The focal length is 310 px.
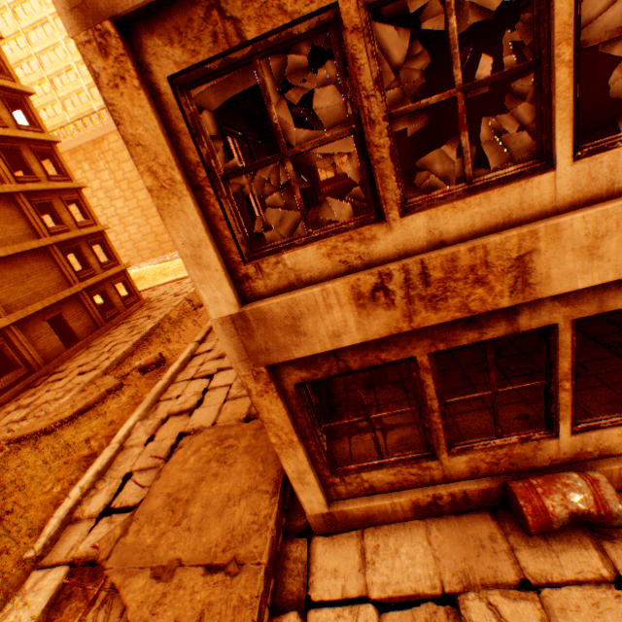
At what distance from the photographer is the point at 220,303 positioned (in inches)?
119

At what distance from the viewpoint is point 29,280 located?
1736cm

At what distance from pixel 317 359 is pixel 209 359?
8.01 m

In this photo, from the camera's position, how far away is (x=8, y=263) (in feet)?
54.2

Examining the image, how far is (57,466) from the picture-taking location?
285 inches

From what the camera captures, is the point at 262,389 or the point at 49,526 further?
the point at 49,526

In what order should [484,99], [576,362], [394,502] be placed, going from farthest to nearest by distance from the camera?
[484,99] > [576,362] > [394,502]

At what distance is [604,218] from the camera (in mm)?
2529

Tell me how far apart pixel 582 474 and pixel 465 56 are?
32.2ft

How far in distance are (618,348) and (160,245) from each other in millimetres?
53720

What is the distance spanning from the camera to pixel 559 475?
11.4 ft

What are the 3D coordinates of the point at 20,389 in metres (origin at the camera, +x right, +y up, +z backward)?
(-14.17, -3.82, -15.20)

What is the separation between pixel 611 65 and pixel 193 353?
14933 mm

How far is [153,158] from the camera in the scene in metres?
2.54

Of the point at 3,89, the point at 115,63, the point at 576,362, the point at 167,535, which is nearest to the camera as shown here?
the point at 115,63

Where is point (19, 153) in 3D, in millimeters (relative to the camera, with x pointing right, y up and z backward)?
(-17593, 9545, -18797)

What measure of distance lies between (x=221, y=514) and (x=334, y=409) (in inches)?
98.0

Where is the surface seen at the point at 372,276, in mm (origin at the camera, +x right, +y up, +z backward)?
(563, 315, -2836)

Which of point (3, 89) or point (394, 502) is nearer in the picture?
point (394, 502)

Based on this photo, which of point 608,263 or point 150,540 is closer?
point 608,263

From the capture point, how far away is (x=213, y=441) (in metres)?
5.98

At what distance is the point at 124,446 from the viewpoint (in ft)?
24.8

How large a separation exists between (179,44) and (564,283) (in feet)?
12.1
